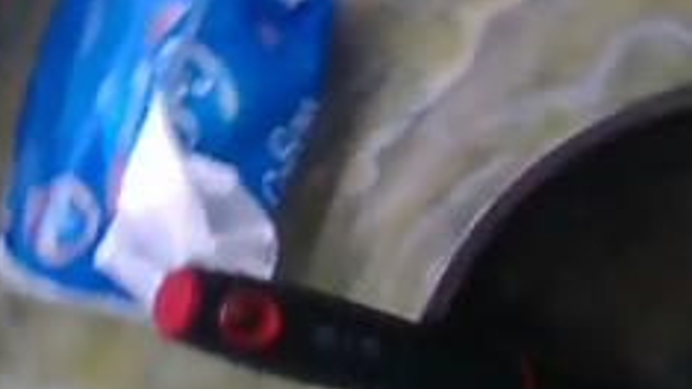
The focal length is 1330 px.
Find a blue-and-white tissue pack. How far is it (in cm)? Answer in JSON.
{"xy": [175, 86], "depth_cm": 49.6}
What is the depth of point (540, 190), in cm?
44.2
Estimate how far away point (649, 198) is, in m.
0.528
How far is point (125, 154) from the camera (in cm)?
49.8
